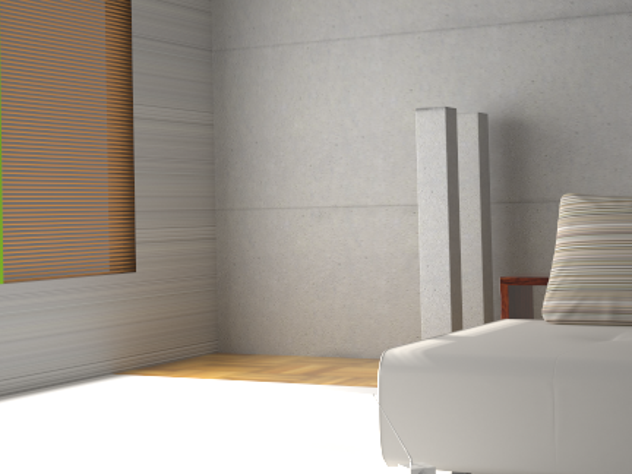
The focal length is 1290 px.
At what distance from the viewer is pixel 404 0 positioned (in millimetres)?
9146

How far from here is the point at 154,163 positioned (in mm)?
9140

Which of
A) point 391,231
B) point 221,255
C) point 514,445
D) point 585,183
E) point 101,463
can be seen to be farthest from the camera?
point 221,255

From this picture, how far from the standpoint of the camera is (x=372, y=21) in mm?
9260

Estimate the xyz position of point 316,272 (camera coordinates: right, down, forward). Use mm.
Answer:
(3, 258, 9519)

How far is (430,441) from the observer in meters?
4.86

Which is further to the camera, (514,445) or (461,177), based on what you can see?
(461,177)

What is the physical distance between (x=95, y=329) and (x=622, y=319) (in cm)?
391

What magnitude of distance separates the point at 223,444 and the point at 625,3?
4.27 m

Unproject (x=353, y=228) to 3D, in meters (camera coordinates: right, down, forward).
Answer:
(0.27, -0.06, 9.38)

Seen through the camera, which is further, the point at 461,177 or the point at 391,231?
the point at 391,231

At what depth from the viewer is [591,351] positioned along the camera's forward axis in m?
4.81

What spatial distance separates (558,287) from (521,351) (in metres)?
1.19

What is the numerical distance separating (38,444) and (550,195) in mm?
4109

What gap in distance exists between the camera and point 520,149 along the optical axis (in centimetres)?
880

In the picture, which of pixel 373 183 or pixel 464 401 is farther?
pixel 373 183

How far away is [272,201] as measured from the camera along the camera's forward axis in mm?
9663

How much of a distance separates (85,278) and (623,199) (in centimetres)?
378

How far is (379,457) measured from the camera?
18.4 feet

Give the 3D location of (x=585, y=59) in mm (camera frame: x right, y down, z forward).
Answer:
(1784, -1180, 8590)

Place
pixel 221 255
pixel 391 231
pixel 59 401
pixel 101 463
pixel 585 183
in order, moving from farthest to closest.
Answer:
pixel 221 255 → pixel 391 231 → pixel 585 183 → pixel 59 401 → pixel 101 463

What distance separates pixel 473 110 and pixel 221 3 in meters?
2.21

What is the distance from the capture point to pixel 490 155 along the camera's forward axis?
889cm
